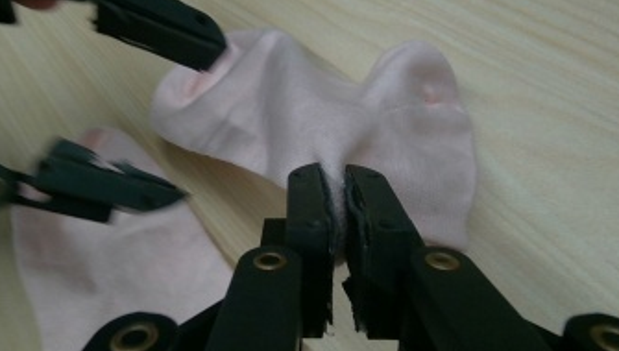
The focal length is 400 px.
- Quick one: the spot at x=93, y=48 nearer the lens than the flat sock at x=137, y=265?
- No
